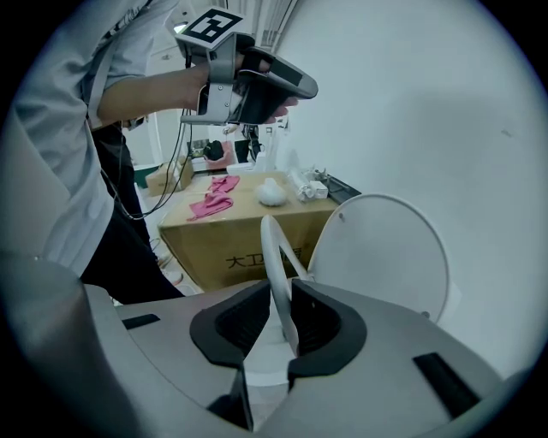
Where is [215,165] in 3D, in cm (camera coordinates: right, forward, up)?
(-142.2, 260.8, 118.2)

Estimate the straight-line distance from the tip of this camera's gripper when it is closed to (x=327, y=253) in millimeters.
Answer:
316

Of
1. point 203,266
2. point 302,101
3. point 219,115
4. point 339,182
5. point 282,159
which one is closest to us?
point 219,115

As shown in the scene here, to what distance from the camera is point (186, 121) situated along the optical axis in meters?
0.115

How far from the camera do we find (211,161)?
258.1cm

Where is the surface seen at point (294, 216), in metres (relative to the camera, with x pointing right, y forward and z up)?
(0.055, 0.459, 0.005)

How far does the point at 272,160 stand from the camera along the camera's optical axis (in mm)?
1235

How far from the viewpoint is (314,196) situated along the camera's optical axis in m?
0.546

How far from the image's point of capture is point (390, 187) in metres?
0.348

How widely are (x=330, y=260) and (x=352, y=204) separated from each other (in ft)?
0.586

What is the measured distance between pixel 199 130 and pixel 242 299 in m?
4.298

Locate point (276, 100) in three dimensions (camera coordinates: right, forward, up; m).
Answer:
(-0.003, 0.149, 0.171)

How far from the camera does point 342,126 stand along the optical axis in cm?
52.6

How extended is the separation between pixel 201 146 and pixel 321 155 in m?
3.747

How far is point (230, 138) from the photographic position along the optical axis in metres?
2.597

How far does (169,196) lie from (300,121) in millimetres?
2608

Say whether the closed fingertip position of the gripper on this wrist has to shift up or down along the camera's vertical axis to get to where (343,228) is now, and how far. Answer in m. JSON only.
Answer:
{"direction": "up", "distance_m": 0.026}

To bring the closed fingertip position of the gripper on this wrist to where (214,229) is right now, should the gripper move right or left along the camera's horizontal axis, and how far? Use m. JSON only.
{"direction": "left", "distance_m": 0.213}

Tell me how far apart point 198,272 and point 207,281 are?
0.085 m

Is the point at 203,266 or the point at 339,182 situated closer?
the point at 203,266

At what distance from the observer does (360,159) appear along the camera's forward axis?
462mm

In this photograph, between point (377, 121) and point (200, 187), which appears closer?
point (377, 121)

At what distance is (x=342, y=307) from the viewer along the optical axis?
0.200 feet

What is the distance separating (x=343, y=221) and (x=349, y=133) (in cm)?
47.0

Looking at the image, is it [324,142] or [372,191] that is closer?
[372,191]

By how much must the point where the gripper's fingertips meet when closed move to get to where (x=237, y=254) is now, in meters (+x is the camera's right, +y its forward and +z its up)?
(-0.161, 0.397, -0.096)

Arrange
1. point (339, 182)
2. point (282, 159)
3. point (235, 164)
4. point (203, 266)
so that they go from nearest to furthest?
point (203, 266) → point (339, 182) → point (282, 159) → point (235, 164)
